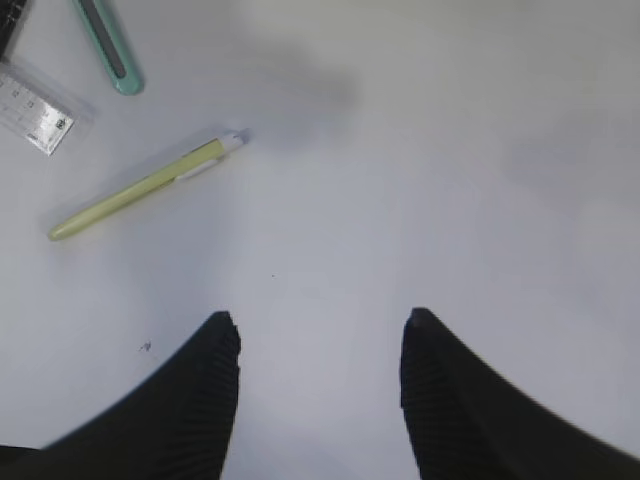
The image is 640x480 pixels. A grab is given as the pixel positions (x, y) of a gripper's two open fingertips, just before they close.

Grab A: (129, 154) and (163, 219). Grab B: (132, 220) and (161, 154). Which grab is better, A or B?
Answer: A

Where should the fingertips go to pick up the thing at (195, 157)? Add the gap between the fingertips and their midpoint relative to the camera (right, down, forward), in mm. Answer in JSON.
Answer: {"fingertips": [[136, 162], [163, 208]], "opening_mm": 32, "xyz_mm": [-107, -22, 306]}

